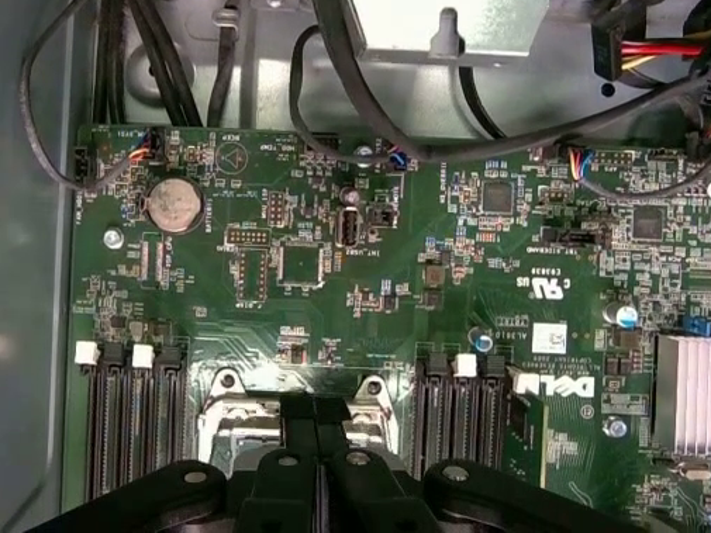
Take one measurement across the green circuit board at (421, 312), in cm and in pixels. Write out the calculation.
Actual size ≈ 22.6 cm
Endpoints: (72, 263), (653, 345)
Apparent size = √((653 − 72)² + (345 − 263)²) = 587 px
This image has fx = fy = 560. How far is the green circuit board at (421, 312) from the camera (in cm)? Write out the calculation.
Depth = focal length × actual size ÷ apparent size = 560 × 22.6 ÷ 587 = 21.6 cm
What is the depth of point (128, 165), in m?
0.196
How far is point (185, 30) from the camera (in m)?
0.232
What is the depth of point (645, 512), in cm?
21.0
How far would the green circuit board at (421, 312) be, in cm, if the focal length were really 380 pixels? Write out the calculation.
Depth = focal length × actual size ÷ apparent size = 380 × 22.6 ÷ 587 = 14.6 cm
